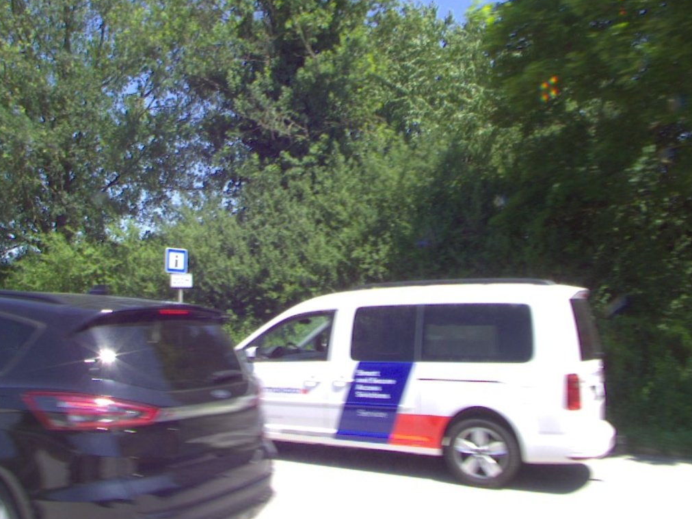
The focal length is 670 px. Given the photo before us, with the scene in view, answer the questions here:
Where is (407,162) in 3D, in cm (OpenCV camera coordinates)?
(119, -188, 1415)

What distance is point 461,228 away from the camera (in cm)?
1432

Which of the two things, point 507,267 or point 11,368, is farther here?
point 507,267

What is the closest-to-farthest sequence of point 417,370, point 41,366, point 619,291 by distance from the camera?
point 41,366 → point 417,370 → point 619,291

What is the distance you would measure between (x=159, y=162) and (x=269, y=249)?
746cm

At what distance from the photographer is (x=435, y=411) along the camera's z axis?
638 centimetres

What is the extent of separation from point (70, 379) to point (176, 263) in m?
9.11

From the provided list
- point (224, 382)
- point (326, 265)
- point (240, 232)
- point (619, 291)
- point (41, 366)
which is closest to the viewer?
point (41, 366)

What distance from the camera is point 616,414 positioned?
34.8ft

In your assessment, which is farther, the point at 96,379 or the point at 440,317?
the point at 440,317

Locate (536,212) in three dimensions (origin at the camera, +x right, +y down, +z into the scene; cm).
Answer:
(347, -82, 1322)

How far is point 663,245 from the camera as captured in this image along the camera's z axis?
1255 cm

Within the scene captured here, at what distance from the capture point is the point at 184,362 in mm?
3563

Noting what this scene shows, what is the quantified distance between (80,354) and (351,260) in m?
11.4

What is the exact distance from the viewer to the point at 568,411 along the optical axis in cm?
598

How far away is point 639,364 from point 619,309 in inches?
86.2

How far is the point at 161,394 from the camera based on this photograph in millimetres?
3288

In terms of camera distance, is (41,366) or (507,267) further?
(507,267)

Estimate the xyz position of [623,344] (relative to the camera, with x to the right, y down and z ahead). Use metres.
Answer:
(4.46, 1.37, 11.69)

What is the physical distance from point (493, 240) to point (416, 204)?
1675mm

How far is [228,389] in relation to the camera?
12.5 ft

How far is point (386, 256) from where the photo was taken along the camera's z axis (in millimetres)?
14239

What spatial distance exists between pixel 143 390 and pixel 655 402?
9194 mm
